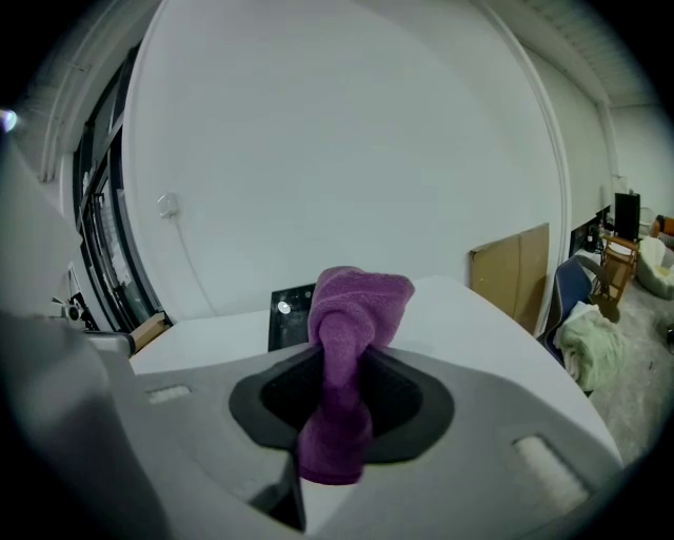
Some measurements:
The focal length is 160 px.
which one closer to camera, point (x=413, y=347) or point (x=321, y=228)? Point (x=413, y=347)
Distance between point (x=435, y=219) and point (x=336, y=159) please 0.377 m
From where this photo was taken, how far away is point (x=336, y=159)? 0.430 m
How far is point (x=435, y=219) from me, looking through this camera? 0.481 m
